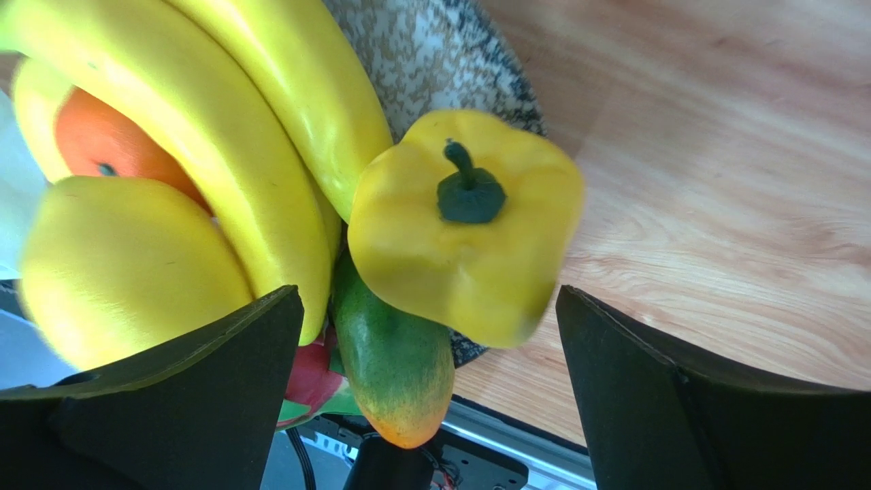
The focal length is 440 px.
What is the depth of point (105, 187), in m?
0.146
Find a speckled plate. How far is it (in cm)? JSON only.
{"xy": [450, 62], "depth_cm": 16.1}
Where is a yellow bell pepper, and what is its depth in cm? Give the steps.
Location: (466, 229)
Endpoints: (361, 175), (562, 262)
Size in pixels = √((562 − 361)² + (262 − 175)²) = 219 px
Actual size ≈ 6.3 cm
Distance = focal length × actual size ÷ size in pixels = 440 × 6.3 ÷ 219 = 12.7 cm
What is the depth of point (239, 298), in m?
0.152
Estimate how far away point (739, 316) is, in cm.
20.8
